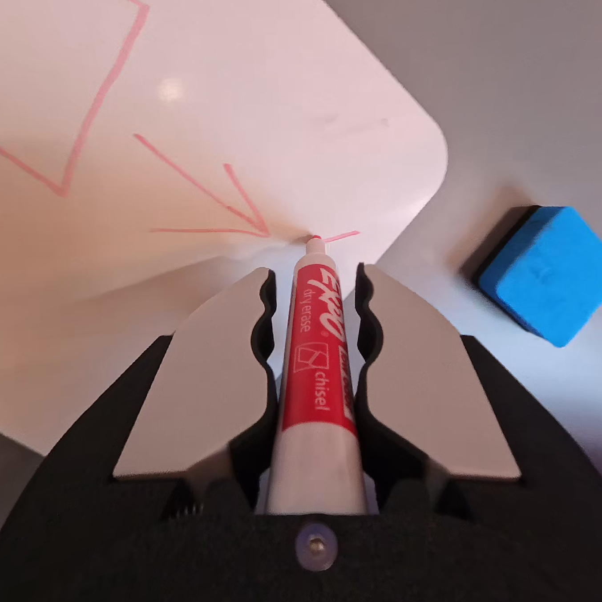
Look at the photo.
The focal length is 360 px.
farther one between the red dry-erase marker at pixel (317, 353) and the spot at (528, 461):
The red dry-erase marker at pixel (317, 353).
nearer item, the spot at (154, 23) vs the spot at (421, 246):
The spot at (154, 23).
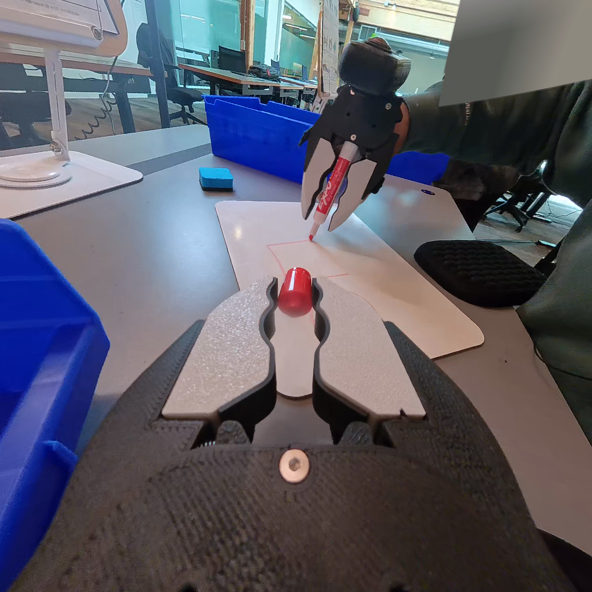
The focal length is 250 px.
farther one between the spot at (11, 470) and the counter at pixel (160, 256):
The counter at pixel (160, 256).
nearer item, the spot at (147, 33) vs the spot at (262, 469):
The spot at (262, 469).
